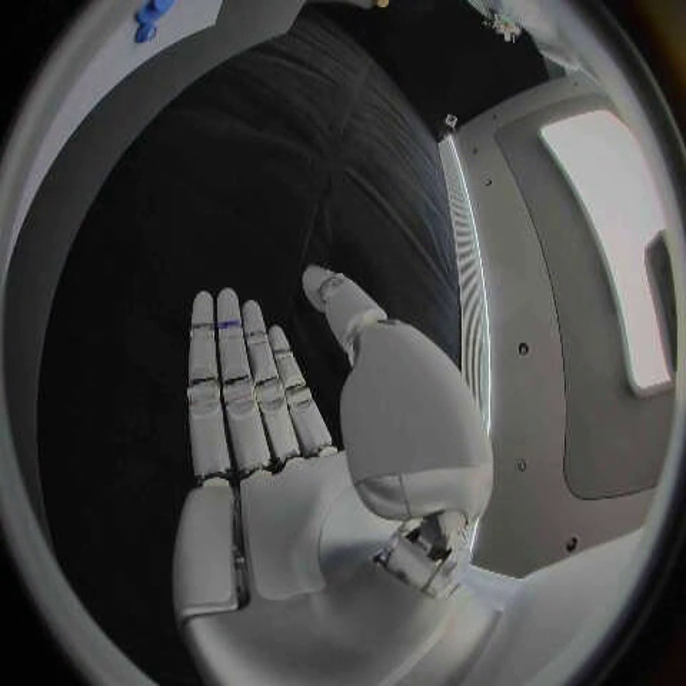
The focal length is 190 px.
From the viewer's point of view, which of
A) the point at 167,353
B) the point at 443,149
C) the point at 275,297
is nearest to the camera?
the point at 167,353

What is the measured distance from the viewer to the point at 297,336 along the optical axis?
0.564 m

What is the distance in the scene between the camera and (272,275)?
53.6cm

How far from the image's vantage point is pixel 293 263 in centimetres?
57.6

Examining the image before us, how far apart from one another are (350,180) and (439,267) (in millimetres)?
681

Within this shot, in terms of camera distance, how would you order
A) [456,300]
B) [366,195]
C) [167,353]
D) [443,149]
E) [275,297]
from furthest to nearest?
[443,149] > [456,300] > [366,195] > [275,297] > [167,353]

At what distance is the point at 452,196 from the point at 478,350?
1.112 m

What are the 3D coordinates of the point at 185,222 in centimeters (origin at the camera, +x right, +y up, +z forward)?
(-41.9, 26.6, 39.2)

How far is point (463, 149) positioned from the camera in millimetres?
1556

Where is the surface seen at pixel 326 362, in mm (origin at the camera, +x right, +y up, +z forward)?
(-36, -49, 606)

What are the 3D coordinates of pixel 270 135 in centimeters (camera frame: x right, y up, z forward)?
(-25.8, 64.1, 55.1)

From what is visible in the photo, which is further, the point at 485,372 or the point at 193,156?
the point at 485,372

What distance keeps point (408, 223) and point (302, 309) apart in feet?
2.454

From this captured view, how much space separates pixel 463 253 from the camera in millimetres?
1279

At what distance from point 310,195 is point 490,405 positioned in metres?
1.579

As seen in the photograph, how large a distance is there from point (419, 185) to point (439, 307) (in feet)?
2.371

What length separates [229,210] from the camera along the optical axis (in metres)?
0.468

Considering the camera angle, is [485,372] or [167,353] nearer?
[167,353]

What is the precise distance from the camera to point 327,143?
70.2 centimetres

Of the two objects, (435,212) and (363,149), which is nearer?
(363,149)

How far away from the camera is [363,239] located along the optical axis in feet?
2.450

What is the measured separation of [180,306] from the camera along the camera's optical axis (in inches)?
15.15

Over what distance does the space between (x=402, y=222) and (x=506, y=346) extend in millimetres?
1099
